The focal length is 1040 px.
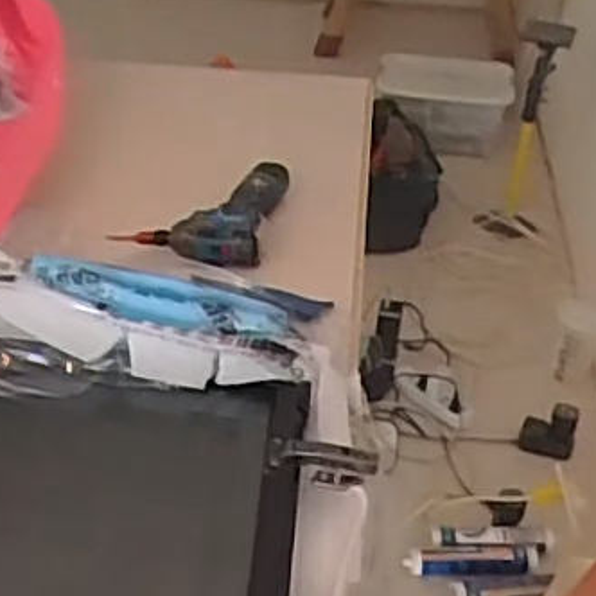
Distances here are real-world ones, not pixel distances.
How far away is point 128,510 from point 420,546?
1065 millimetres

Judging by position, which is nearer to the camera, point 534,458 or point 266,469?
point 266,469

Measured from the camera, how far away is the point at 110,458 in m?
0.967

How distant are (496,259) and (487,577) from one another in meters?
1.109

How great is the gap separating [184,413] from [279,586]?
0.228m

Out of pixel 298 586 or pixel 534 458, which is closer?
pixel 298 586

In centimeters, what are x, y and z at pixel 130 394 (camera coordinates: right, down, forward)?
(-16.3, 9.4, 99.5)

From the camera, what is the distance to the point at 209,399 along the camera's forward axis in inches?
39.11

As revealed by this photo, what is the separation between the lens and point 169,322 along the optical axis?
3.338 ft

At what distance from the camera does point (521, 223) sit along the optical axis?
2828 mm

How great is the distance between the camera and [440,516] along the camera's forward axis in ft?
6.305

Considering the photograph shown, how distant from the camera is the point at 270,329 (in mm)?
1023

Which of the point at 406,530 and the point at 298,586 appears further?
the point at 406,530

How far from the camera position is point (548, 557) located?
1.833 m

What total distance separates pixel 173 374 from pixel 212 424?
6.3cm

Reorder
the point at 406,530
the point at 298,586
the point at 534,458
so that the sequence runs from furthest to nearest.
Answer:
the point at 534,458 → the point at 406,530 → the point at 298,586

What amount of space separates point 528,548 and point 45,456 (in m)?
1.117

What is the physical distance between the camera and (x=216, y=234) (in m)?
1.242

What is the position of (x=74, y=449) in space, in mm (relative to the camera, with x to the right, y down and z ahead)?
(-212, 144, 965)

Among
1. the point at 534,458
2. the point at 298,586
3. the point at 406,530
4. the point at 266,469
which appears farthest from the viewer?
the point at 534,458

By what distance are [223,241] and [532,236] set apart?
173.6 cm

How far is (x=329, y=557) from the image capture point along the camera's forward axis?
0.860 m

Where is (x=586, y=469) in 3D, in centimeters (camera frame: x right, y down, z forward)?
(55.7, 33.4, 203.5)
